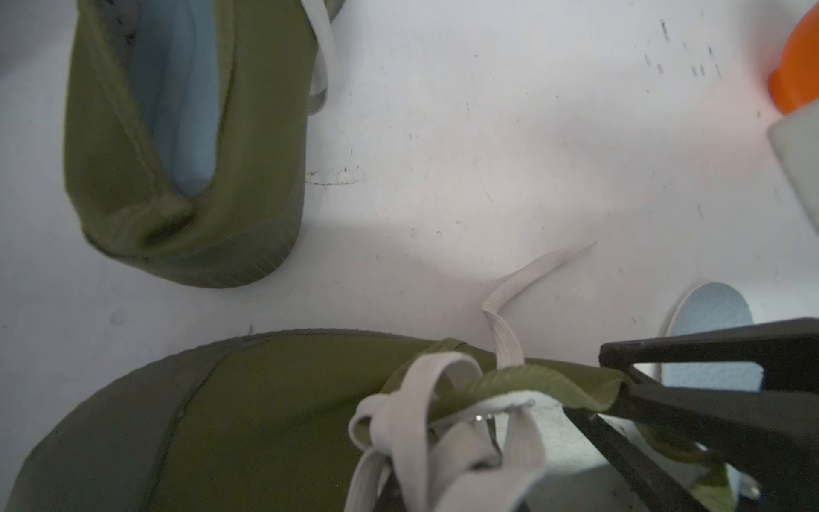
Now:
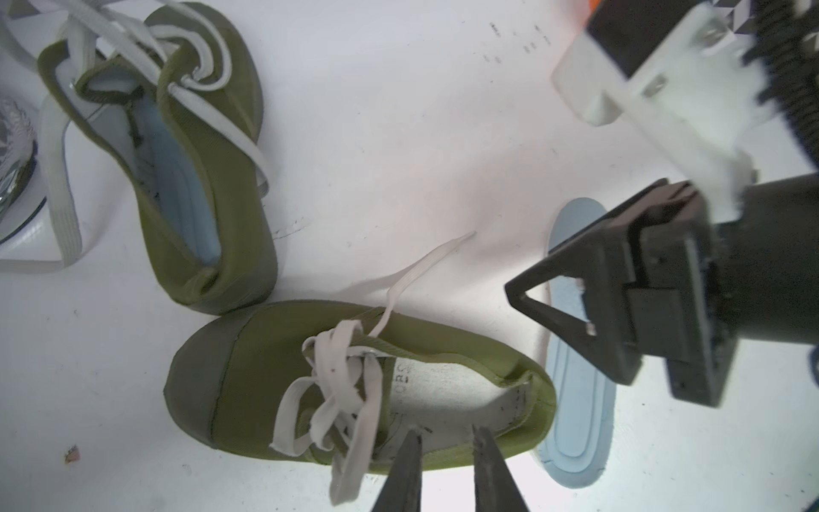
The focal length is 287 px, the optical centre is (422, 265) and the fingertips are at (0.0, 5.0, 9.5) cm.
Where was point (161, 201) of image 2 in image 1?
[133, 48]
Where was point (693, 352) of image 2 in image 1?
out of view
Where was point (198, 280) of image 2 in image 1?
[145, 216]
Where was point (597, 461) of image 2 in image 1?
out of view
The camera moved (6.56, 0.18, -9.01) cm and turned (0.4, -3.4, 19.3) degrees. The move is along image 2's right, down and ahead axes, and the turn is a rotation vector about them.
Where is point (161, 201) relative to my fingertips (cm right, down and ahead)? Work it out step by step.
Same point in image 1: (133, 48)
Lens distortion: small
Corrected for the turn = (133, 48) rotated by (-0.4, 3.4, -19.3) degrees = (116, 162)
Disparity in x = 116 − 161 = -45 px
Pixels from centre = 116 − 422 = -306 px
Depth = (focal length × move right − pixels from centre × move ahead) / disparity = (287 × 6.56 − (-306) × (-9.01)) / (-45) = (1882.72 − 2757.06) / (-45) = -874.34 / (-45) = 19.4 cm
Right of the camera ≈ -17.8 cm
Down from the camera ≈ -4.1 cm
Offset = (right, down, depth) − fingertips = (-17.8, -4.1, 19.4) − (0.0, 5.0, 9.5) = (-17.8, -9.1, 9.9) cm
Between the fingers? no
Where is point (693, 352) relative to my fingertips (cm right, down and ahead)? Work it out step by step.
Same point in image 1: out of view, so can't triangulate
Estimated depth ≈ 10.7 cm
Right of the camera ≈ 10.1 cm
Down from the camera ≈ 3.0 cm
Offset = (right, down, depth) − fingertips = (10.1, 3.0, 10.7) − (0.0, 5.0, 9.5) = (10.1, -2.0, 1.2) cm
Between the fingers? no
